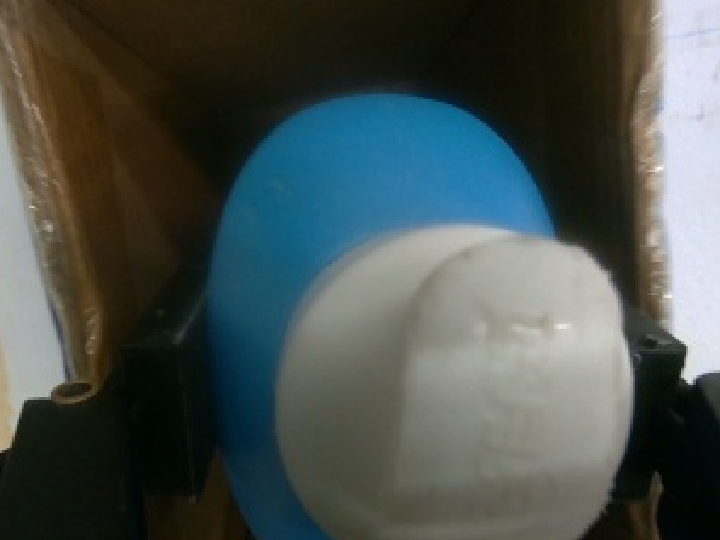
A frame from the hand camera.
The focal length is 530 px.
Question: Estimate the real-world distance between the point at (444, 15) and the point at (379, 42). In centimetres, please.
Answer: 2.2 centimetres

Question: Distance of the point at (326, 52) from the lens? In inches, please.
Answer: 6.2 inches

